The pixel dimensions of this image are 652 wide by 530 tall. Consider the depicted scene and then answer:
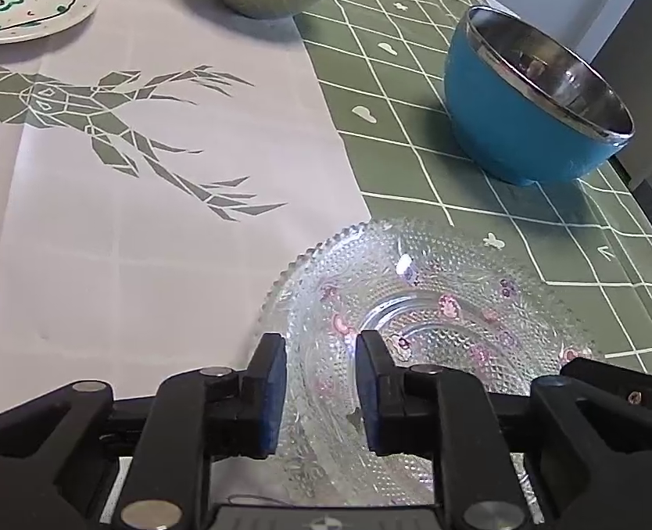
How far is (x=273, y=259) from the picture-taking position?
0.23m

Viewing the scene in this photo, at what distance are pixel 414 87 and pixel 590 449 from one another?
1.146 feet

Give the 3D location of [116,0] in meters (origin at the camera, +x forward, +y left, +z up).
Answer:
(0.308, 0.126, 0.156)

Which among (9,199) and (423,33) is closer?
(9,199)

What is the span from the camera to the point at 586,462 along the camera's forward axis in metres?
0.07

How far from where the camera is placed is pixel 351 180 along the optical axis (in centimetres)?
28.3

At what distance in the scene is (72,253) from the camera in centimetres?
19.0

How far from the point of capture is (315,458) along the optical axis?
155 mm

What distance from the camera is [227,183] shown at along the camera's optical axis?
246mm

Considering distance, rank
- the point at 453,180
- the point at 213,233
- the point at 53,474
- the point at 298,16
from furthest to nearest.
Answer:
1. the point at 298,16
2. the point at 453,180
3. the point at 213,233
4. the point at 53,474

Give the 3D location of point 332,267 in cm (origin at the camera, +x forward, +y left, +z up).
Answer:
(19.1, -0.2, -0.1)

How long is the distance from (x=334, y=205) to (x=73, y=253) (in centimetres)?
12.1

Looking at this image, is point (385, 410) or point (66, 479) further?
point (385, 410)

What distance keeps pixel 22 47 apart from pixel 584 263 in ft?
1.10

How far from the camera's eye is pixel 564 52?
0.37 m

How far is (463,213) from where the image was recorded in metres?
0.31

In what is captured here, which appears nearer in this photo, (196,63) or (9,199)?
(9,199)

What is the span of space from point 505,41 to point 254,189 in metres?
0.22

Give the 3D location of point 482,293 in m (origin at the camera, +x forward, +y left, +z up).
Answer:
(0.226, -0.062, -0.012)

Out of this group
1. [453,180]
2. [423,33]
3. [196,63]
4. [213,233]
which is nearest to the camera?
[213,233]

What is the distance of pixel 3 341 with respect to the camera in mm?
159

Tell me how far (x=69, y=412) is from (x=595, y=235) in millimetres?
349
